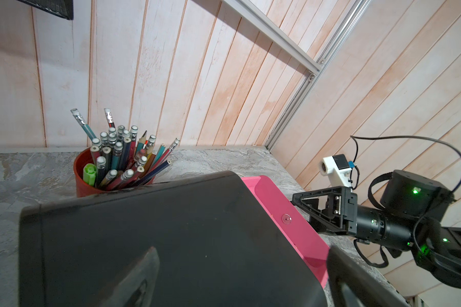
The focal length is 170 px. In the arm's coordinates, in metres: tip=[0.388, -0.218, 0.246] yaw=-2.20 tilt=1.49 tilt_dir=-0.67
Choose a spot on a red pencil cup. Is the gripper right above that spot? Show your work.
Red pencil cup: pixel (86, 190)
Spot straight below the gripper: (209, 294)
Error right in the picture ≈ -0.145 m
Error up in the picture ≈ 0.099 m
Picture right, in the arm's axes = (cos(yaw), sin(yaw)) = (cos(-2.20), sin(-2.20)) = (-0.589, -0.808)
Picture up, in the arm's axes = (-sin(yaw), cos(yaw)) = (0.808, -0.589)
Move = error right × picture right + error up × picture up = -0.145 × (-0.589, -0.808) + 0.099 × (0.808, -0.589) = (0.165, 0.059) m
Target = tip + move = (0.388, -0.218) + (0.165, 0.059) = (0.553, -0.159) m
Length of the move = √(0.165² + 0.059²) = 0.175 m
Lined up (within 0.02 m)? 0.175 ≥ 0.02, so no
